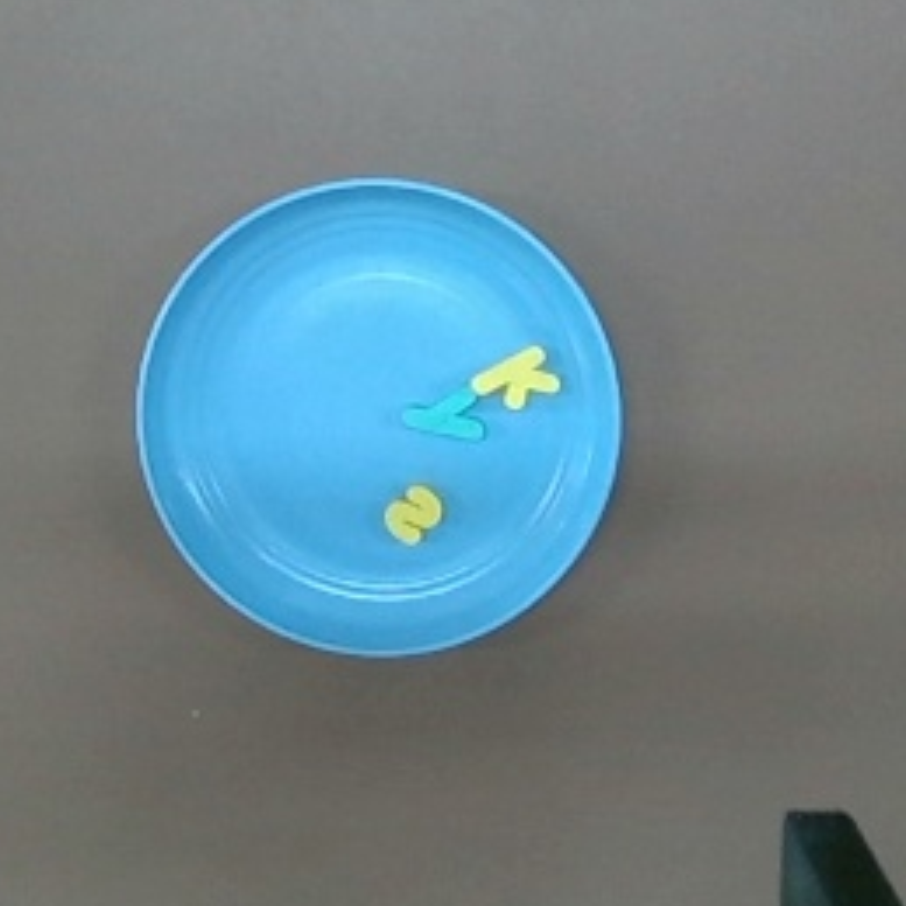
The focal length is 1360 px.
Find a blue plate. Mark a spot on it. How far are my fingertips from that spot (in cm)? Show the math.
Where the fingertips would meet: pixel (387, 842), depth ≈ 16.4 cm
Blue plate: pixel (348, 306), depth ≈ 56.6 cm
Forward = object depth - fingertip depth = 56.6 - 16.4 = 40.2 cm
Right of the fingertips ≈ -4.1 cm
Down from the fingertips ≈ -7.2 cm
Straight-line distance = √(forward² + right² + down²) = √(40.2² + (-4.1)² + (-7.2)²) = 41.0 cm
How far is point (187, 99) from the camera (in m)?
0.563
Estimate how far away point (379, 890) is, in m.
0.601
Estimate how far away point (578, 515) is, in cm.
55.7
